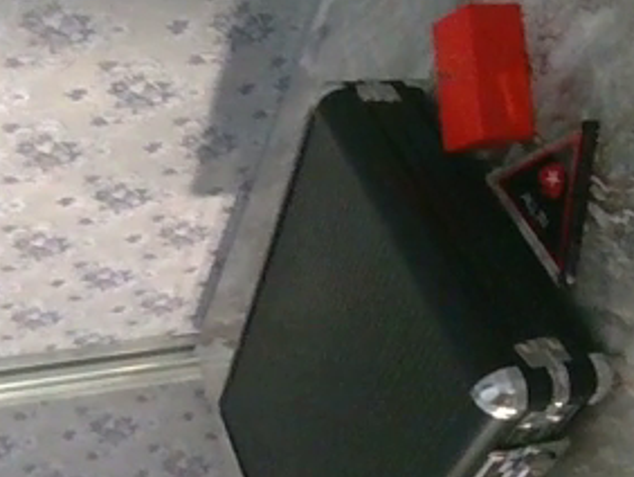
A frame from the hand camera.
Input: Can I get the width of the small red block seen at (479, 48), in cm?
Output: Approximately 4.0 centimetres.
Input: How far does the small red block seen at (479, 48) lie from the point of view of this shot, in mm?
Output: That's 384 millimetres.
